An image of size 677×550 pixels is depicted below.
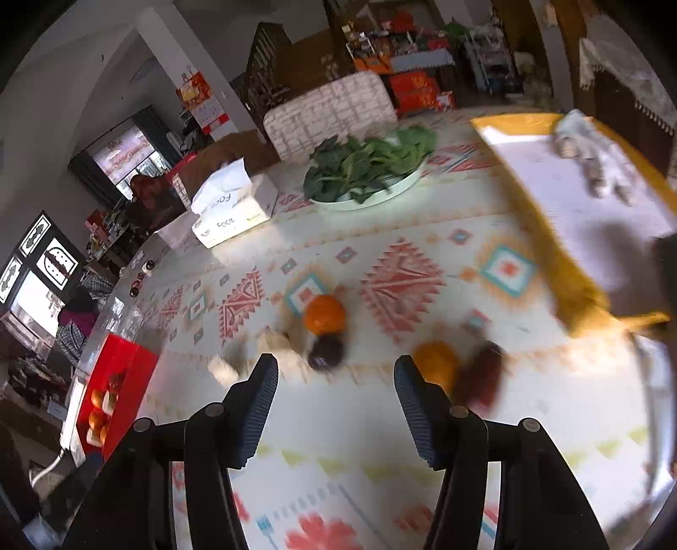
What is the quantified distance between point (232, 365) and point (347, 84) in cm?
79.5

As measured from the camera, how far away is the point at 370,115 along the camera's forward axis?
0.65 metres

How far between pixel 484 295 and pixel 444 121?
398 millimetres

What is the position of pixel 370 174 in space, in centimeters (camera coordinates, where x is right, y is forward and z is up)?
(3.9, 25.9, 12.7)

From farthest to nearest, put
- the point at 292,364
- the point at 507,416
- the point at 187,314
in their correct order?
the point at 187,314 > the point at 292,364 > the point at 507,416

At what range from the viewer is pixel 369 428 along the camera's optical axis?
149 millimetres

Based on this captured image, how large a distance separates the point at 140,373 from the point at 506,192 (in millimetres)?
499

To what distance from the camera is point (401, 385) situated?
0.10 meters

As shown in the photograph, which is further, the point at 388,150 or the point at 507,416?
the point at 388,150

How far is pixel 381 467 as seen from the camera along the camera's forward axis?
13.0cm

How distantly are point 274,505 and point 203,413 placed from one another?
0.13 meters

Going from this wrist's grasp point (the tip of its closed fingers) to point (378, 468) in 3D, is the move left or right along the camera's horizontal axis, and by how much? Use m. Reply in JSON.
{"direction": "right", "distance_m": 0.026}

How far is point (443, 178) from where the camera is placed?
27.1 cm

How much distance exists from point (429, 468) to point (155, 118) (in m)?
7.54

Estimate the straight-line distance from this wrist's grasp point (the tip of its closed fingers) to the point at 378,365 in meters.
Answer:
0.06

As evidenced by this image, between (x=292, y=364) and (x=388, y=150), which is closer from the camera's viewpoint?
(x=292, y=364)

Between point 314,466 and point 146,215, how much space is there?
12.643 feet

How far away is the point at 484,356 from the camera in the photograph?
121 millimetres

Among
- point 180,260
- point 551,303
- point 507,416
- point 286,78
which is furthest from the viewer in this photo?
point 286,78

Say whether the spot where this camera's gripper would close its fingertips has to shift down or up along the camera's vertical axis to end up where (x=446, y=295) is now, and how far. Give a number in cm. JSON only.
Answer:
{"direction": "up", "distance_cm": 3.5}

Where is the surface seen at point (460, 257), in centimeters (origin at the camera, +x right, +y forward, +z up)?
(10.4, 19.7, 2.9)

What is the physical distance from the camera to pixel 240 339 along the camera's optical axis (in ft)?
0.82

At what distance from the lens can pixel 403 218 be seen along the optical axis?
0.836 feet

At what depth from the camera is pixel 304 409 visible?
176mm

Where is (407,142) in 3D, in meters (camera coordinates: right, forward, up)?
(0.084, 0.253, 0.171)

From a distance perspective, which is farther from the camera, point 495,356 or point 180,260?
point 180,260

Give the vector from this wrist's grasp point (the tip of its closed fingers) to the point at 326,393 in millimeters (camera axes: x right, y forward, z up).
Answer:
(-7, 48, -36)
